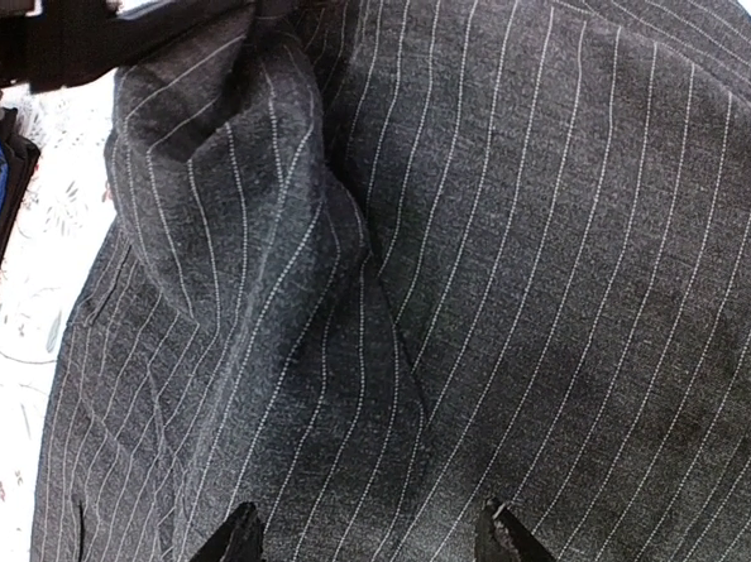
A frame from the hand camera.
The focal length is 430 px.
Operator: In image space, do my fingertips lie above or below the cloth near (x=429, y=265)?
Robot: below
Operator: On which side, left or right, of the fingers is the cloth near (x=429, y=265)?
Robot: right
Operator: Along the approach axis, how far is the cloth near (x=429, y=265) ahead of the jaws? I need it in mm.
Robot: ~61 mm
